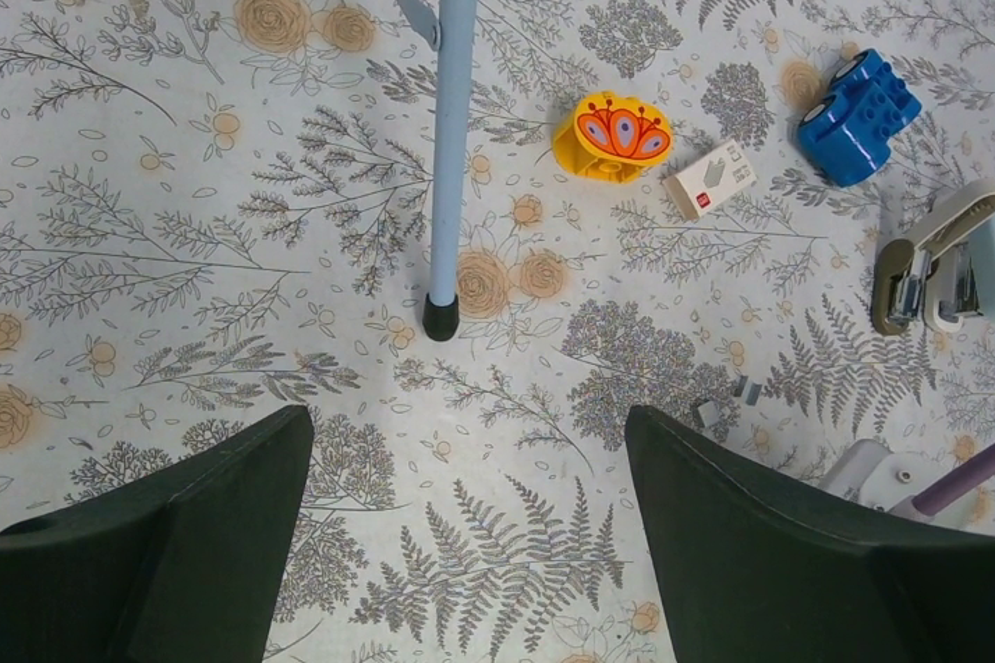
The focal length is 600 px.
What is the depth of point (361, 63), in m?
0.336
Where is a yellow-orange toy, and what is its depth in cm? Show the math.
Pixel: (611, 141)
Endpoints: (561, 126), (669, 149)
Apparent size = √((669 - 561)² + (149 - 126)²) = 110 px
Physical size ≈ 6.5 cm
Depth = focal length · physical size / apparent size = 600 · 6.5 / 110 = 35.5 cm
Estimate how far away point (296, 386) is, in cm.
31.0
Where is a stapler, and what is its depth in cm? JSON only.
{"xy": [952, 272], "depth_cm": 43.0}
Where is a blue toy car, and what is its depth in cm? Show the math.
Pixel: (870, 106)
Endpoints: (828, 92), (889, 149)
Apparent size = √((889 - 828)² + (149 - 92)²) = 83 px
Physical size ≈ 5.6 cm
Depth = focal length · physical size / apparent size = 600 · 5.6 / 83 = 40.5 cm
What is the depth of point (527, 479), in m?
0.341
